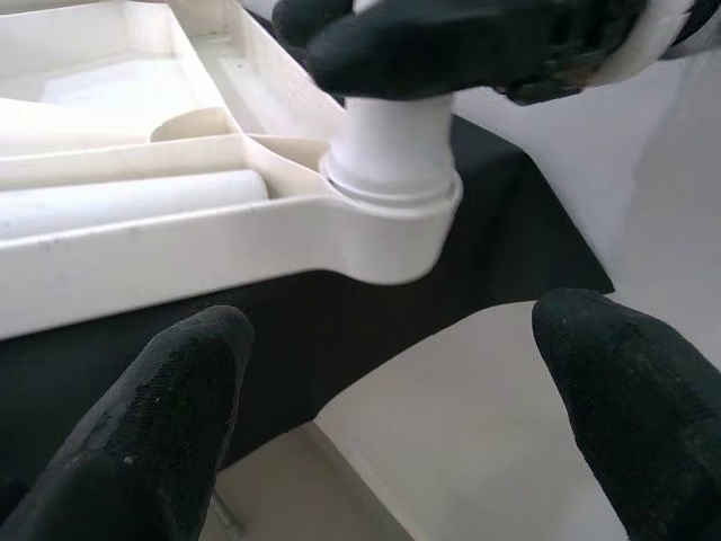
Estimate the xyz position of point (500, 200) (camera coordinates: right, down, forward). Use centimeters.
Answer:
(9.9, -5.1, 33.3)

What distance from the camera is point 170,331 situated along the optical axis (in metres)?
0.084

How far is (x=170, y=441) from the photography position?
0.213 ft

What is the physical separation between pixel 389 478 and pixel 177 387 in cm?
83.3

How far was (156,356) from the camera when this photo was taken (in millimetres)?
72

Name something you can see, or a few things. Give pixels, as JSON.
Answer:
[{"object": "socket", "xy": [388, 220]}]

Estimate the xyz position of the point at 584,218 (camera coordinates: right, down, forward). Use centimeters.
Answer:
(15.6, -3.7, 32.5)

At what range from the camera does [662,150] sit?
0.275 metres

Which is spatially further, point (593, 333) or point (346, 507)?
point (346, 507)

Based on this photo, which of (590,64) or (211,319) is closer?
(211,319)

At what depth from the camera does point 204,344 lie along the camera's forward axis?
2.95 inches

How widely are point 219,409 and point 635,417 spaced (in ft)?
0.215

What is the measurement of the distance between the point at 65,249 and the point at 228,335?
0.104 meters

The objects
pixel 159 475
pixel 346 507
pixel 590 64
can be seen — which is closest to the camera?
pixel 159 475

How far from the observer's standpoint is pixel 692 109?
0.258 metres

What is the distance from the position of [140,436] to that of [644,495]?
0.072m

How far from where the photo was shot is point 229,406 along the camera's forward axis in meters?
0.080

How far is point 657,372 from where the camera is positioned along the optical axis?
66mm
